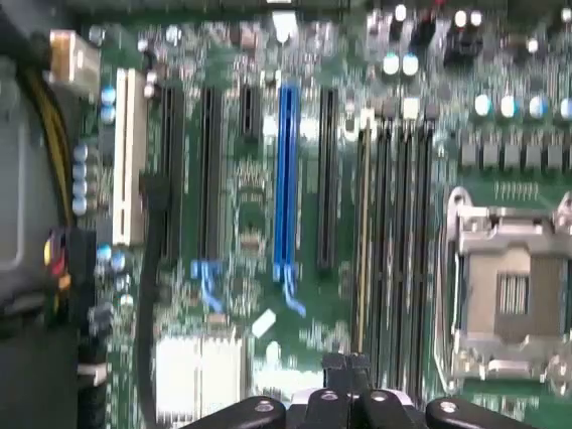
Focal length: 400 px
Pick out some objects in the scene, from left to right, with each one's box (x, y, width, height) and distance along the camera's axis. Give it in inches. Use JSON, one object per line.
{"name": "black cable", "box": [0, 273, 58, 46], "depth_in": 6.1}
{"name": "black cable", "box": [16, 68, 49, 152], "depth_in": 7.1}
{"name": "silver capacitor", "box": [72, 196, 16, 21], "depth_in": 8.1}
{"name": "white PCI slot", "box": [113, 68, 35, 178], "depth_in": 7.8}
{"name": "silver heatsink", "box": [155, 333, 94, 94], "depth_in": 8.0}
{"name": "black PCIe slot", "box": [160, 87, 24, 177], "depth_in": 8.0}
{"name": "black PCIe slot", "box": [197, 88, 27, 172], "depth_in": 8.1}
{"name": "black memory slot", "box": [240, 85, 22, 56], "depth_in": 7.9}
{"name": "blue PCIe slot", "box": [273, 86, 32, 229], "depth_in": 7.9}
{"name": "black PCIe slot", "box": [316, 88, 22, 183], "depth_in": 8.1}
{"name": "black PCIe slot", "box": [370, 121, 22, 264], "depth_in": 8.0}
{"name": "black PCIe slot", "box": [390, 127, 24, 264], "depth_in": 8.0}
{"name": "black memory slot", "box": [408, 127, 24, 274], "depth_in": 8.0}

